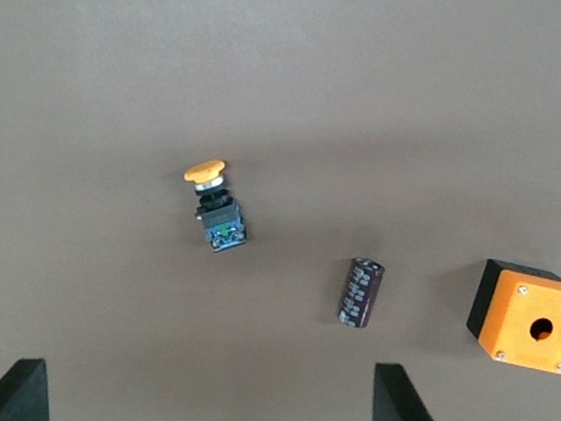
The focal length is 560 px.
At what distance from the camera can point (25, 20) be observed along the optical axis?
481 mm

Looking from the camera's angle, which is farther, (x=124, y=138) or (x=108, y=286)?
(x=108, y=286)

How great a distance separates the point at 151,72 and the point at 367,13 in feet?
0.666

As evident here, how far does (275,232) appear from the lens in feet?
1.785

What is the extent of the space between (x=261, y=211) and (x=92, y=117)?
7.17 inches

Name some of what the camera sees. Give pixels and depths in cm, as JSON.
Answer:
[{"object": "orange box", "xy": [530, 316], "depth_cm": 51.3}]

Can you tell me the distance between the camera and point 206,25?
1.609ft

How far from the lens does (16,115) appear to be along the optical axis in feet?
1.650

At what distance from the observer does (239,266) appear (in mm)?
551

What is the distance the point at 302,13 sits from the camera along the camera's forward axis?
49.2 cm

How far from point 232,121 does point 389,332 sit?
265mm

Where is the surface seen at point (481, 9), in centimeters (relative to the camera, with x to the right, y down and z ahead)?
(18.1, -18.2, 49.8)

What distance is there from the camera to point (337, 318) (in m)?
0.571

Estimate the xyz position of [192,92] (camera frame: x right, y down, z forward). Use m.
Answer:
(-0.082, -0.109, 0.505)

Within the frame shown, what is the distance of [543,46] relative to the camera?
510 mm

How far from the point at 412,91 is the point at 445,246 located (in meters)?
0.156

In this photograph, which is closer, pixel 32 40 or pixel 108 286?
pixel 32 40

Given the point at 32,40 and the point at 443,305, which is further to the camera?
the point at 443,305
